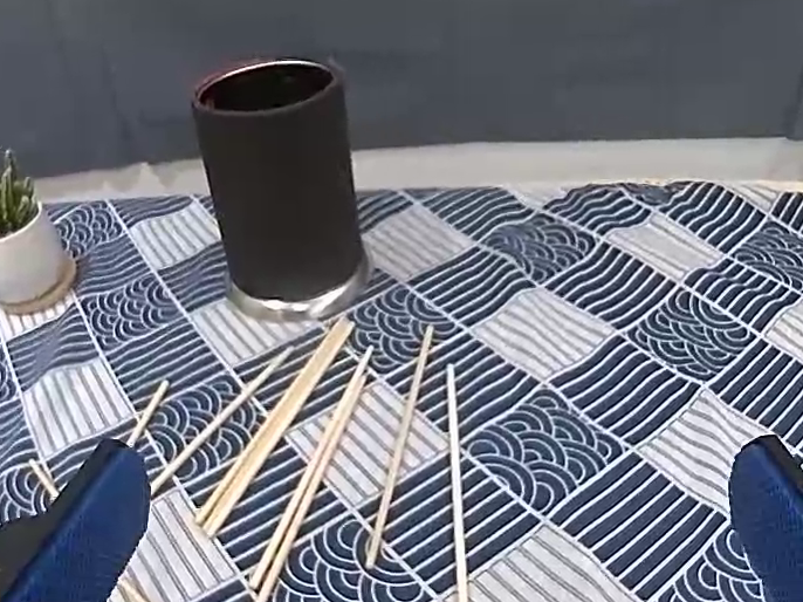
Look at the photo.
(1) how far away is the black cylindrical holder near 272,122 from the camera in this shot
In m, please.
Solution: 0.445 m
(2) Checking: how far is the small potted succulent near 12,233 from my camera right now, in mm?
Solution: 522 mm
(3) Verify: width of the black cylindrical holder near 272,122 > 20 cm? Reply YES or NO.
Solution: NO
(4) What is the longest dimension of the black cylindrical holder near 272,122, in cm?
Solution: 19.4 cm
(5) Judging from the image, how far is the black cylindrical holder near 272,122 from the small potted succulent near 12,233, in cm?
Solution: 26.4 cm
